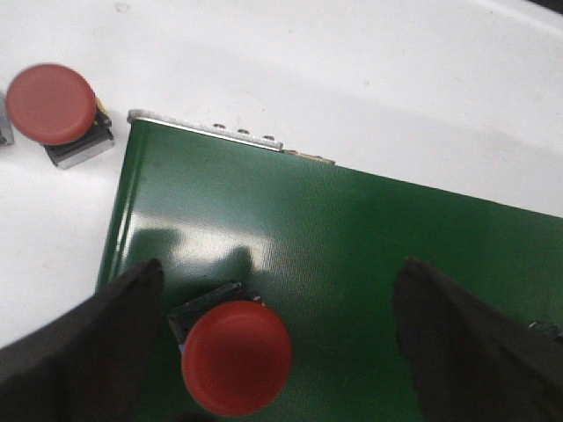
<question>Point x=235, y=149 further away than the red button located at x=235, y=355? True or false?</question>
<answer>true</answer>
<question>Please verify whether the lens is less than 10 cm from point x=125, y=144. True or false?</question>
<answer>false</answer>
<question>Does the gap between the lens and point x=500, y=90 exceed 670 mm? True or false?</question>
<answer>false</answer>
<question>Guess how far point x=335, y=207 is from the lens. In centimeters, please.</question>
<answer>24.1 cm, roughly.</answer>
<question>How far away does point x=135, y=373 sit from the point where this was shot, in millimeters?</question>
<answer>Around 101 mm.</answer>
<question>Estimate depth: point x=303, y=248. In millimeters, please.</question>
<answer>Roughly 234 mm.</answer>
